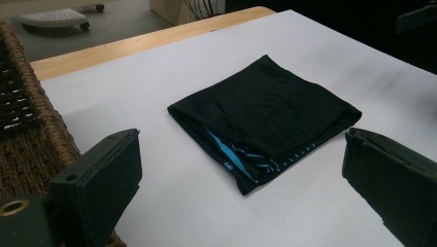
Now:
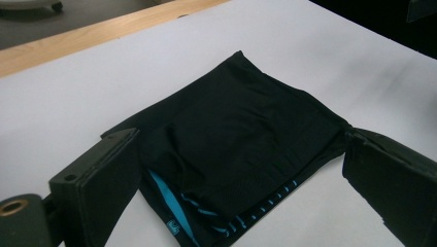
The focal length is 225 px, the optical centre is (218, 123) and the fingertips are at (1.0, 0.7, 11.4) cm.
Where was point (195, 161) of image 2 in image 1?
[240, 124]
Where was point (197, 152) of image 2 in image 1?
[241, 119]
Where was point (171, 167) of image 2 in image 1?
[225, 125]
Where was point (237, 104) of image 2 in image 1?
[267, 90]
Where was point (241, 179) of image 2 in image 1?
[276, 136]
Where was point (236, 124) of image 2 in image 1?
[268, 103]
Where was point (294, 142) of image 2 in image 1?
[312, 116]
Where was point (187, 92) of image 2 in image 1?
[228, 82]
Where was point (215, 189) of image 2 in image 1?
[259, 140]
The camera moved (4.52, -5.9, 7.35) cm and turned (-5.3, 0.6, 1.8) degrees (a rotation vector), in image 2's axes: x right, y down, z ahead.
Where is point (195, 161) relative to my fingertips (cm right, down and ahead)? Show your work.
Same point in image 1: (240, 124)
Lens distortion: small
Corrected for the turn = (240, 124) rotated by (5.3, -0.6, -1.8) degrees = (237, 102)
Disparity in y = 102 - 161 = -59 px
Pixels from centre = 102 - 123 = -21 px
Depth = (focal length · move down - pixels from centre · move ahead) / disparity = (225 · (-5.9) - (-21) · 7.35) / (-59) = (-1327.5 - (-154.35)) / (-59) = -1173.15 / (-59) = 19.9 cm
Right of the camera = (x - centre x) · depth / focal length = (195 - 218) · 19.9 / 225 = -2.0 cm
Down from the camera = (y - centre y) · depth / focal length = (161 - 123) · 19.9 / 225 = 3.4 cm
From the fingertips = (right, down, depth) - fingertips = (-2.0, 3.4, 19.9) - (1.0, 0.7, 11.4) = (-3.0, 2.7, 8.5) cm
Would the fingertips close on that exact spot? no
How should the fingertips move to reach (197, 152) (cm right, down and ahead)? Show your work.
Same point in image 1: (241, 119)
Lens distortion: small
Corrected for the turn = (241, 119) rotated by (5.3, -0.6, -1.8) degrees = (238, 97)
Disparity in y = 97 - 152 = -55 px
Pixels from centre = 97 - 123 = -26 px
Depth = (focal length · move down - pixels from centre · move ahead) / disparity = (225 · (-5.9) - (-26) · 7.35) / (-55) = (-1327.5 - (-191.1)) / (-55) = -1136.4 / (-55) = 20.7 cm
Right of the camera = (x - centre x) · depth / focal length = (197 - 218) · 20.7 / 225 = -1.9 cm
Down from the camera = (y - centre y) · depth / focal length = (152 - 123) · 20.7 / 225 = 2.7 cm
From the fingertips = (right, down, depth) - fingertips = (-1.9, 2.7, 20.7) - (1.0, 0.7, 11.4) = (-2.9, 2.0, 9.3) cm
Would the fingertips close on that exact spot? no
